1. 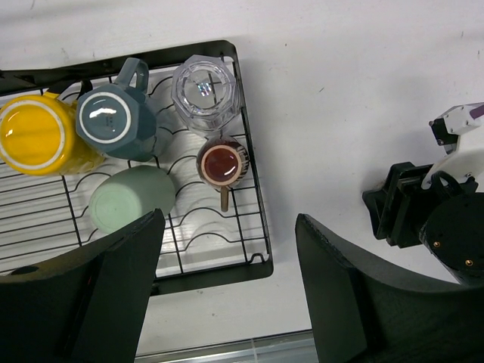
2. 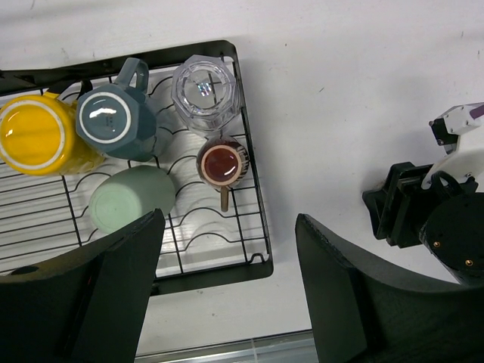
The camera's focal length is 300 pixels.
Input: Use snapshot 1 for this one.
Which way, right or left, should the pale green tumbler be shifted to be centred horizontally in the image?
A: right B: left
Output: A
